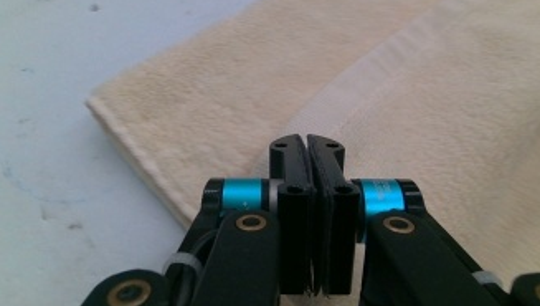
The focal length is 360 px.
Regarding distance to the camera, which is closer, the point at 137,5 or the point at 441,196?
the point at 441,196

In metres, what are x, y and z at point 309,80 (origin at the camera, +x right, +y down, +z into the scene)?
(0.022, -0.040, 0.194)

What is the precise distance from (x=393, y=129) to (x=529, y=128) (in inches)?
2.79

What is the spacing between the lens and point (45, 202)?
0.494ft

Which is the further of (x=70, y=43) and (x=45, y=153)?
(x=70, y=43)

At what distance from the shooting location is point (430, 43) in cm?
21.5

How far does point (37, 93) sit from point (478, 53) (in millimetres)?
247

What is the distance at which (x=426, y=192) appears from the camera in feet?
0.51

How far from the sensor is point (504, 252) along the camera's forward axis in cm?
14.4

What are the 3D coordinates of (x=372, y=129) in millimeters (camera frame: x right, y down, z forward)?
(50, -11, 176)

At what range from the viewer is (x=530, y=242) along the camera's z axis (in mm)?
155

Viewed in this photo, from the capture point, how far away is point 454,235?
139 mm

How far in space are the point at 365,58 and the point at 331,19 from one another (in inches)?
1.53

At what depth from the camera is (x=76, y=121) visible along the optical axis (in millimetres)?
173

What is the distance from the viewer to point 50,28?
0.21 meters

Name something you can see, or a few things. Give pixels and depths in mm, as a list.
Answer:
- towel [446, 100]: 188 mm

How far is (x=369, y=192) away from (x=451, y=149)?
10.4 cm

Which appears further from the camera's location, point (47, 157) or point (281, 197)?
point (47, 157)
